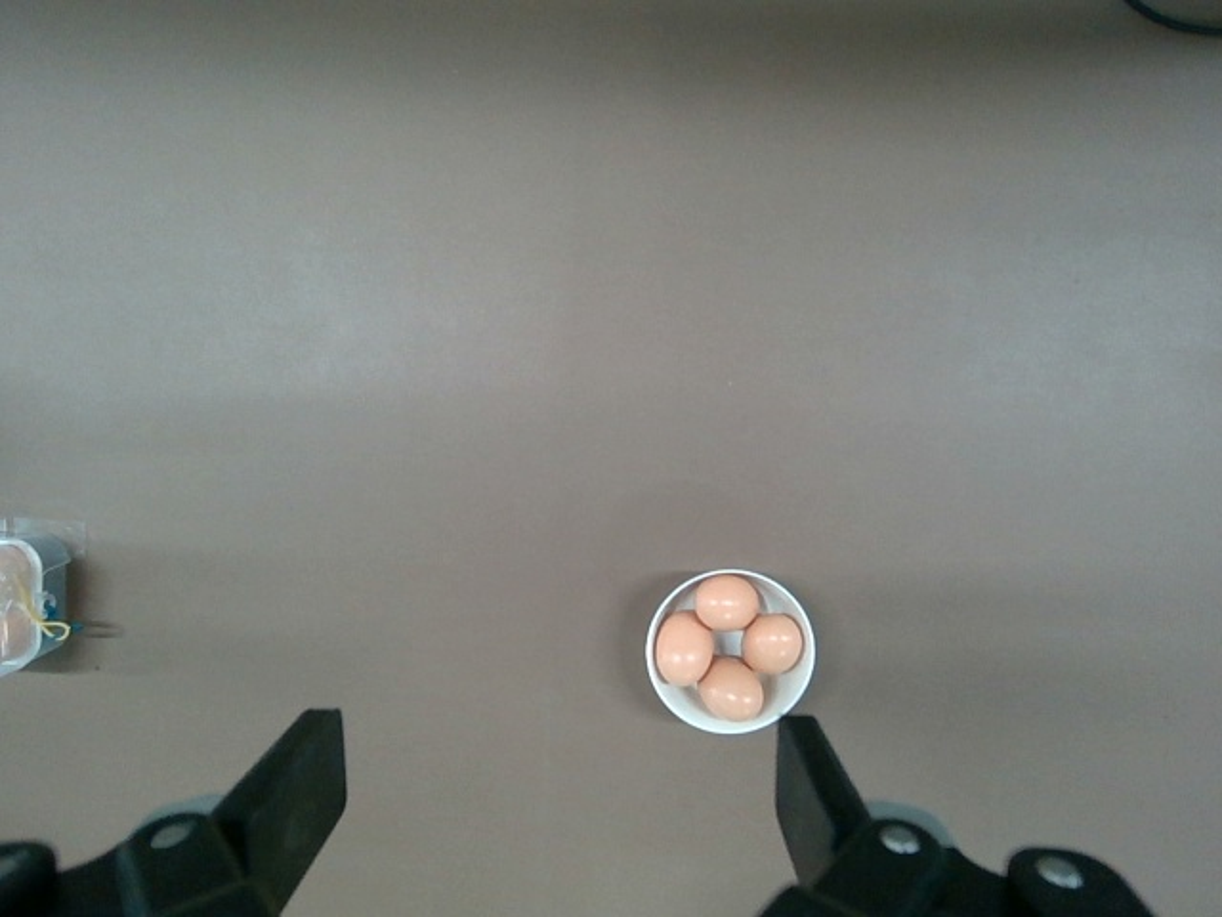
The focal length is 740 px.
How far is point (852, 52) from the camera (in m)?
0.54
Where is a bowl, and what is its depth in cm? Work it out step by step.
Position in the image: (783, 688)
Endpoints: (671, 710), (789, 592)
Size in the image = √((789 - 671)² + (710 - 592)²) = 167 px
Physical size ≈ 11.9 cm
Distance from the camera = focal length × physical size / size in the image = 740 × 11.9 / 167 = 52.7 cm
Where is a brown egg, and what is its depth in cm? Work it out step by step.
Position in the image: (774, 639)
Endpoints: (750, 667), (794, 623)
Size in the image = √((794 - 750)² + (667 - 623)²) = 62 px
Physical size ≈ 4.3 cm
Distance from the camera = focal length × physical size / size in the image = 740 × 4.3 / 62 = 51.3 cm
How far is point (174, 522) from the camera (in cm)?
57.6
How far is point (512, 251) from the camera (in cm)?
55.4
